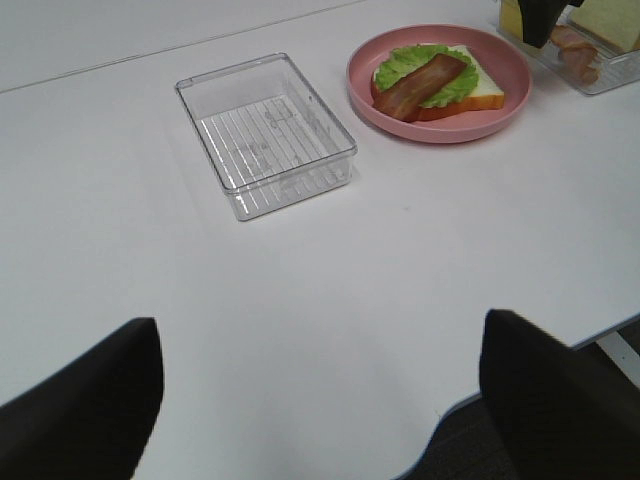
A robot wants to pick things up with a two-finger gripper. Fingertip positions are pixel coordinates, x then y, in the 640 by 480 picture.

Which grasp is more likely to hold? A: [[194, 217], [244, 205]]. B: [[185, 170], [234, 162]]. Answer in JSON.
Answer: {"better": "B", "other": "finger_hits_object"}

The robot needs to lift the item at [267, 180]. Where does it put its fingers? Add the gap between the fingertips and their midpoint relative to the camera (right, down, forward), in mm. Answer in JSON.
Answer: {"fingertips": [[279, 105], [319, 85]], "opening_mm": 57, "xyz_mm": [-20, -140, 562]}

